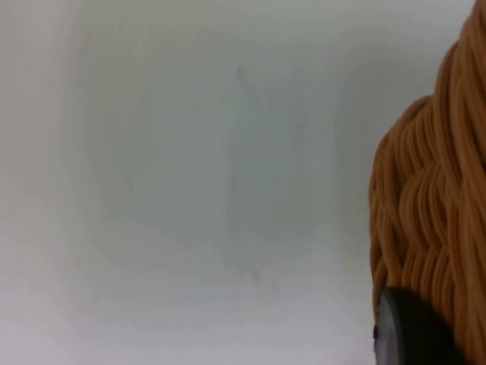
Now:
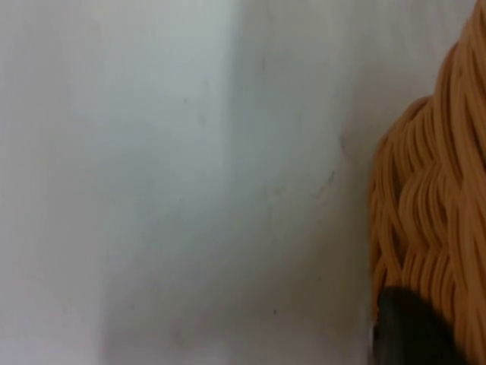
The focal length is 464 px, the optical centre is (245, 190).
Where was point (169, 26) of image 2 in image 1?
[150, 11]
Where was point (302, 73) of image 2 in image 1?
[218, 36]
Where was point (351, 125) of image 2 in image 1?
[244, 64]
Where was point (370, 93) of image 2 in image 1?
[256, 49]
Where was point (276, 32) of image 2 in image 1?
[204, 16]
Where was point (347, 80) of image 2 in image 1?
[243, 42]
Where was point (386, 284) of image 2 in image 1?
on the gripper
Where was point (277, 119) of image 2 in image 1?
[203, 57]
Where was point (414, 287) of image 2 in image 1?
on the gripper
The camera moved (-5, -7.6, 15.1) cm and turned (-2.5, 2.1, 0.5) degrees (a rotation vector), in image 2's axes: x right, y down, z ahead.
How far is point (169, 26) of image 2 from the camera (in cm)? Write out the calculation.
Match in image 1: (150, 11)
Lens distortion: small
Without the rotation = (150, 11) rotated by (2.5, -2.1, -0.5) degrees = (129, -13)
Parallax in x = 129 − 169 = -40 px
Pixels from centre = 129 − 245 = -116 px
Depth = (focal length × move right − pixels from centre × move ahead) / parallax = (464 × (-5) − (-116) × 15.1) / (-40) = (-2320 − (-1751.6)) / (-40) = -568.4 / (-40) = 14.2 cm
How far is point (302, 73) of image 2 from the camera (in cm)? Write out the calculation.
Match in image 1: (218, 36)
Lens distortion: small
Without the rotation = (218, 36) rotated by (2.5, -2.1, -0.5) degrees = (199, 13)
Parallax in x = 199 − 302 = -103 px
Pixels from centre = 199 − 245 = -46 px
Depth = (focal length × move right − pixels from centre × move ahead) / parallax = (464 × (-5) − (-46) × 15.1) / (-103) = (-2320 − (-694.6)) / (-103) = -1625.4 / (-103) = 15.8 cm
